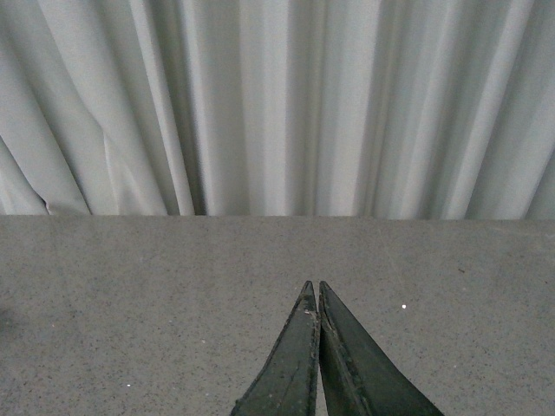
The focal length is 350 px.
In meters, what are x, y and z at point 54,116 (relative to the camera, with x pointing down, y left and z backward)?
(-0.164, 0.384, -0.588)

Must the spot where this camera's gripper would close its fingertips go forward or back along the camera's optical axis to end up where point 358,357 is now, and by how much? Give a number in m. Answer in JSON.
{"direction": "back", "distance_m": 0.031}

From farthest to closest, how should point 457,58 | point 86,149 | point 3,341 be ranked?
1. point 86,149
2. point 457,58
3. point 3,341

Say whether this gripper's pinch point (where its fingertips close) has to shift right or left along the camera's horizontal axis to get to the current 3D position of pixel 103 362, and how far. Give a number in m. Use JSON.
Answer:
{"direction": "left", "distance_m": 0.211}

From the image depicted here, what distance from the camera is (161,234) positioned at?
0.627 meters

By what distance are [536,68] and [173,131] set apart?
23.57 inches

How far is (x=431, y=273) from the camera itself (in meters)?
0.532

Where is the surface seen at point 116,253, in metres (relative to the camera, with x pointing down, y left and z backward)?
(0.070, 0.272, -0.580)

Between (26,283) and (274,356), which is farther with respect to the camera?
(26,283)

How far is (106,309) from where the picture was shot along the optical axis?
0.471 m

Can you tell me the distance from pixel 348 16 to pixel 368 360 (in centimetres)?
56.1

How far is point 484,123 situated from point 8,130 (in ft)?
2.591

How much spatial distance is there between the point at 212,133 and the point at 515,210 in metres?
0.595

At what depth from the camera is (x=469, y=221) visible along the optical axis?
66.5 centimetres

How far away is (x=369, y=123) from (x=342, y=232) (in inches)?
7.80

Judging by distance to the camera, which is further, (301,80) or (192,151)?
(192,151)

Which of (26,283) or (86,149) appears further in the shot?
(86,149)

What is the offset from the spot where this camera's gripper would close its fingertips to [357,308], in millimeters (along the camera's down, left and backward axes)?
(108, -101, -369)

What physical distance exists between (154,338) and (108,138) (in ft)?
1.138

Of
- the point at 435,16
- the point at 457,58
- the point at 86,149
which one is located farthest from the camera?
the point at 86,149

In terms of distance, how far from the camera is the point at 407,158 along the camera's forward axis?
63.2 cm

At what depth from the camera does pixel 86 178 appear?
2.132 feet

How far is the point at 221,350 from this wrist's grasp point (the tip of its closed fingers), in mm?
353

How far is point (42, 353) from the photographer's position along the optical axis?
0.412 m

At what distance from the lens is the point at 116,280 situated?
52.3cm

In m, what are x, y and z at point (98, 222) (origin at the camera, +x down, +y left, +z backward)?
(0.020, 0.347, -0.664)

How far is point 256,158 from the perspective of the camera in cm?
66.3
